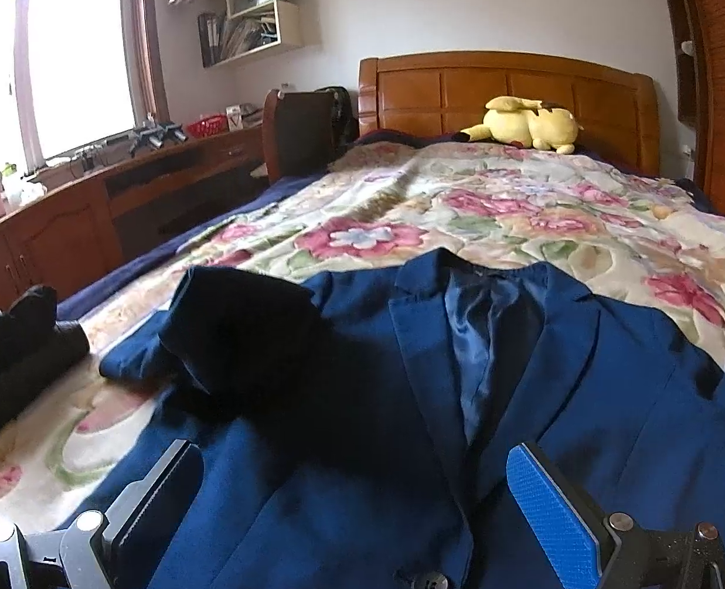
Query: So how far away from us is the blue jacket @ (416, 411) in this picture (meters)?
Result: 0.247 m
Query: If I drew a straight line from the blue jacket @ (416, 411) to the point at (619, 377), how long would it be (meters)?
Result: 0.172 m
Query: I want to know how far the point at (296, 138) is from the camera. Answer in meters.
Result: 1.202 m
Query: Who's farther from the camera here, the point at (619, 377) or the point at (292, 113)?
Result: the point at (292, 113)
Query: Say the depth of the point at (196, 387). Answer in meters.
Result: 0.266 m
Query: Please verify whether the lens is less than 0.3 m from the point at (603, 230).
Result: nope
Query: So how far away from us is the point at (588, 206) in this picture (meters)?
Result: 0.726 m
